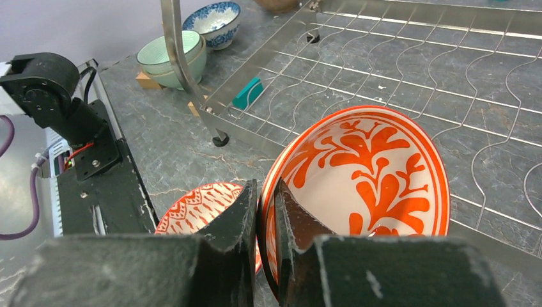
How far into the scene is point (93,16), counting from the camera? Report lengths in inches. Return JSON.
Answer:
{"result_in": 24.6}
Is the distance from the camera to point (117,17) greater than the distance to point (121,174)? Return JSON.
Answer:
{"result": true}
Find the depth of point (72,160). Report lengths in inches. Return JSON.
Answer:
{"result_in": 18.1}
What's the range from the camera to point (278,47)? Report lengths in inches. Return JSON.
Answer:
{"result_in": 16.4}
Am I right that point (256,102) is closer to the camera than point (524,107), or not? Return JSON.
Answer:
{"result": false}
